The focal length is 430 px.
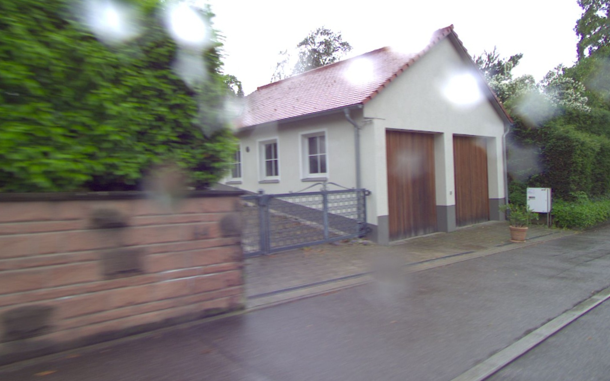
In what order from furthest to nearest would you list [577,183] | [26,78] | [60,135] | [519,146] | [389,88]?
[519,146], [577,183], [389,88], [60,135], [26,78]

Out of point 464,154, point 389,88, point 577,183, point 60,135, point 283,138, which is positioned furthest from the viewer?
point 577,183

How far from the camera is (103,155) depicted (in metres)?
3.95

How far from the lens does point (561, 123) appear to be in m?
17.1

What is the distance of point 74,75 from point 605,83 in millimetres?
35058

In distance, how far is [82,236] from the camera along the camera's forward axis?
370cm

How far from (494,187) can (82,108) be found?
13.9m

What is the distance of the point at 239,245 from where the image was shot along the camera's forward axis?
755 centimetres

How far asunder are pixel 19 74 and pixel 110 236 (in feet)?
5.08

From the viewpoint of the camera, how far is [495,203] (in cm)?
1485

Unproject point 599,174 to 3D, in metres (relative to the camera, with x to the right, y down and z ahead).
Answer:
(11.14, -0.60, 16.67)

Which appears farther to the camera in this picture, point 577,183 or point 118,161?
point 577,183

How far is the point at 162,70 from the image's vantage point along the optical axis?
4410mm

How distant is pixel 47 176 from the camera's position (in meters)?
3.60

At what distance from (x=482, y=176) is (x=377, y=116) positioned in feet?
21.7

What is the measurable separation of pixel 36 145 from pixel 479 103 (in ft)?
42.7

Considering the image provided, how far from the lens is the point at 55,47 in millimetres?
3675

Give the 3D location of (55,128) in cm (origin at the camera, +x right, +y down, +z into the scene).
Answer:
(-223, -53, 368)

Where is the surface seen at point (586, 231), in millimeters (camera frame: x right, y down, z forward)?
(8458, 1189, 13280)

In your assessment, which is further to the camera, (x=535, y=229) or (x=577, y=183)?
(x=577, y=183)

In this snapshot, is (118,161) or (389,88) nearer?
(118,161)

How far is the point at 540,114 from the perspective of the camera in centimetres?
1501

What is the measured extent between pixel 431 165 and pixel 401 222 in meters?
2.11
